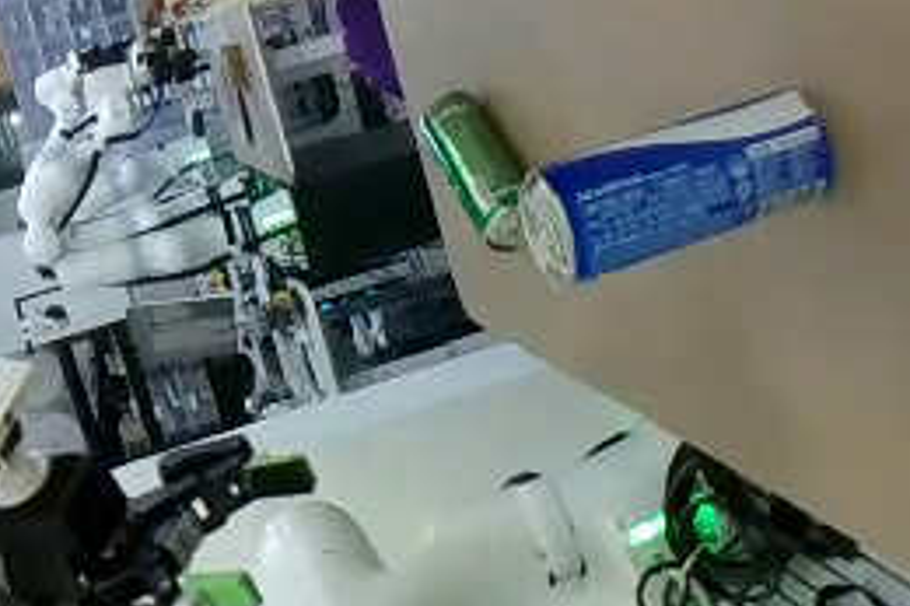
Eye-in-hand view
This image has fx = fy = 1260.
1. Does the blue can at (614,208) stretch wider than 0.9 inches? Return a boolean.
True
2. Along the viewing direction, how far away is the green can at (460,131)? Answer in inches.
36.8 inches.
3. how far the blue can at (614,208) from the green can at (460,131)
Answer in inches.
17.6 inches.
